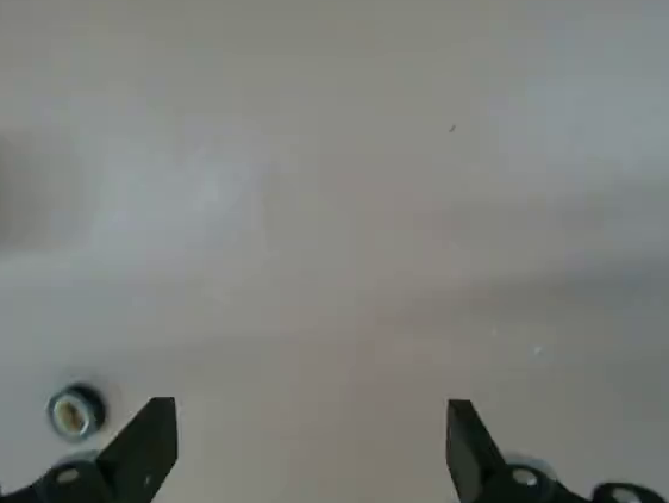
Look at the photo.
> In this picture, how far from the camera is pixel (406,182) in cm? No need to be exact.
43
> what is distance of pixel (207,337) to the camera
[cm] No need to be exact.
46
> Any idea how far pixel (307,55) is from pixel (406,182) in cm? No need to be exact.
15
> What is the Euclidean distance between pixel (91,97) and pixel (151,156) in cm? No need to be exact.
8
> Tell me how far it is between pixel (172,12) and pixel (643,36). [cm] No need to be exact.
42
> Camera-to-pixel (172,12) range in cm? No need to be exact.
43
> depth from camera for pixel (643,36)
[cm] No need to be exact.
40
